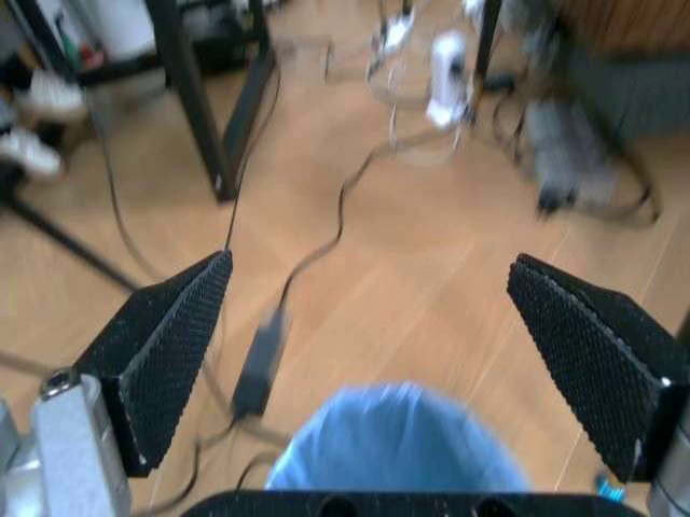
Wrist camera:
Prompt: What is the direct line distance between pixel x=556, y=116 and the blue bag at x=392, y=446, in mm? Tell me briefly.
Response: Straight-line distance, pixel x=556, y=116 to the blue bag at x=392, y=446: 804 mm.

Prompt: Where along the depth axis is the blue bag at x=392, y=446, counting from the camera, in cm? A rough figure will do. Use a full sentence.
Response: The distance from the camera to the blue bag at x=392, y=446 is 35 cm.

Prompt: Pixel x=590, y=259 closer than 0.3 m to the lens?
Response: no

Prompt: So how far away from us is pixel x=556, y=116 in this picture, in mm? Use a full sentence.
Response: Pixel x=556, y=116 sits 857 mm from the camera.

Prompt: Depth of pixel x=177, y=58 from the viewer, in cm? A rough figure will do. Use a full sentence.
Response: Relative to the camera, pixel x=177, y=58 sits at a depth of 77 cm.

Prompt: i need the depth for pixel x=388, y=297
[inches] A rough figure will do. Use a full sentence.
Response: Looking through the camera, pixel x=388, y=297 is about 28 in away.

